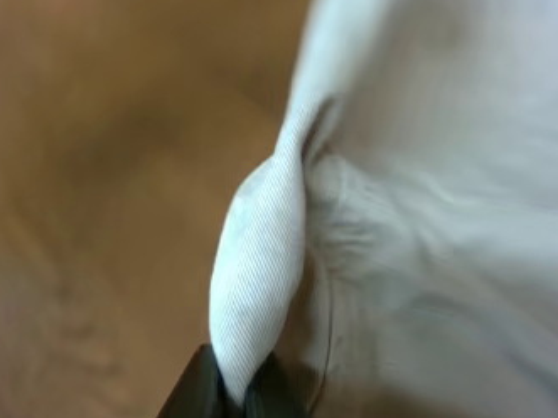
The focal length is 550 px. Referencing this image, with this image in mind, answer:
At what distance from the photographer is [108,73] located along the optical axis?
1.268 ft

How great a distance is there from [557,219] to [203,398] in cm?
19.7

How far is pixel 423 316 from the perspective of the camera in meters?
0.229

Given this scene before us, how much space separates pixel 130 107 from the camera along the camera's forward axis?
36.6 cm

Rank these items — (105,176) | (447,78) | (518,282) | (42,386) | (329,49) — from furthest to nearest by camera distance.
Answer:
1. (105,176)
2. (42,386)
3. (329,49)
4. (447,78)
5. (518,282)

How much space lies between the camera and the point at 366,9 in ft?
0.989

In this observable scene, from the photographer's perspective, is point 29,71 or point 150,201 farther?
point 29,71

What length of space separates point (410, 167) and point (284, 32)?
123 mm

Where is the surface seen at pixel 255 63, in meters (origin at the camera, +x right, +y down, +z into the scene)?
(-0.015, -0.089, 0.328)

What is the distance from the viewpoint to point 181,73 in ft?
1.159

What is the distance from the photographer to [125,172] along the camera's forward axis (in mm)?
349

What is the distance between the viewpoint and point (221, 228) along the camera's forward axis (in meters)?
0.304

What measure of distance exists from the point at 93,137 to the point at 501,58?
261mm

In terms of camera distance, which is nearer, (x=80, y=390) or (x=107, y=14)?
(x=80, y=390)

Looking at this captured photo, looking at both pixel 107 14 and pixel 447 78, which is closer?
pixel 447 78

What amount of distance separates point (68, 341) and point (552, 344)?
0.852 feet

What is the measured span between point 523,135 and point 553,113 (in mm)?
15

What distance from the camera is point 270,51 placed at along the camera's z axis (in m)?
0.325

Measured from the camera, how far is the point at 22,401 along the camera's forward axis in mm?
332

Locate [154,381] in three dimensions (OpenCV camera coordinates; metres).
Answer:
(-0.068, 0.093, 0.295)

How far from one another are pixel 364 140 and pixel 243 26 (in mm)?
124

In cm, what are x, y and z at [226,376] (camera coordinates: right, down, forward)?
(-0.8, 2.5, 8.4)

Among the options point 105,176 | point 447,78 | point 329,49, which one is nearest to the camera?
point 447,78
